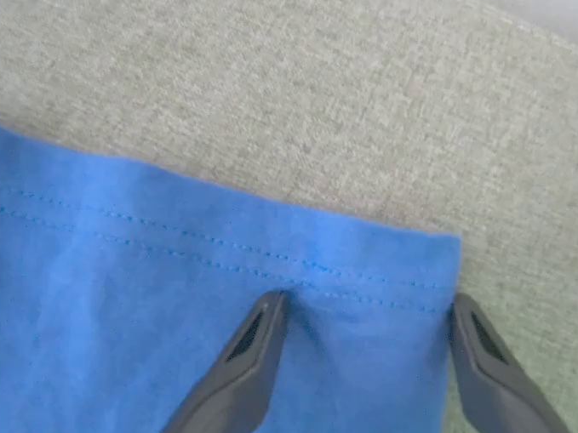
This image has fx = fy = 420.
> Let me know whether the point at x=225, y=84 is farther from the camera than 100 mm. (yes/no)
Yes.
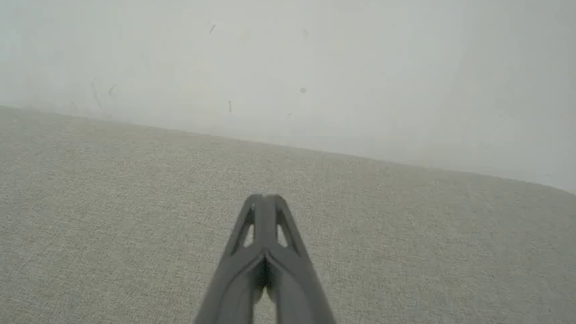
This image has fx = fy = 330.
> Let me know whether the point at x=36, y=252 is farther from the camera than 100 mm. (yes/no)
Yes.
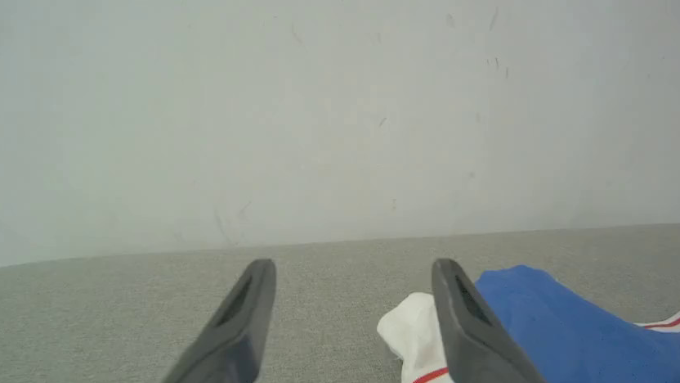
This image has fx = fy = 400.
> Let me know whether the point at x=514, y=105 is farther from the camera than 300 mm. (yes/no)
Yes.
